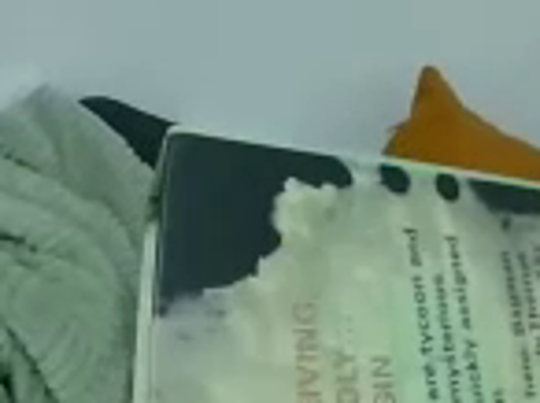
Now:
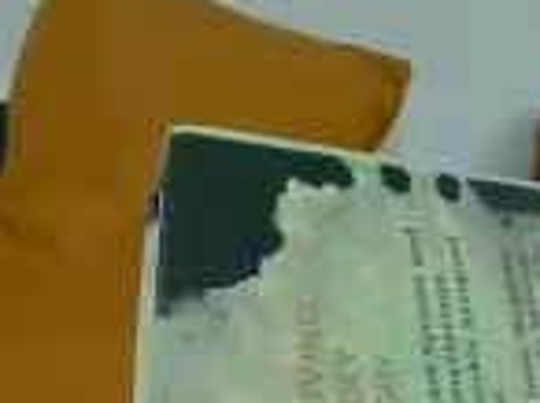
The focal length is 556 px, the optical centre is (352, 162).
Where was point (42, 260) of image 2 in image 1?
hidden
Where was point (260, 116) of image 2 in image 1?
out of view
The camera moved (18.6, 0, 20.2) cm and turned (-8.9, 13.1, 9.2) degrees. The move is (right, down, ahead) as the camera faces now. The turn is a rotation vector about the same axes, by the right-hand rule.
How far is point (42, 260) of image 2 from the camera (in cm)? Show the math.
In image 1: hidden, so can't triangulate
Depth ≈ 43.3 cm
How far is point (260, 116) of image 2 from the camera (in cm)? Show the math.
In image 1: out of view, so can't triangulate
Depth ≈ 49.3 cm
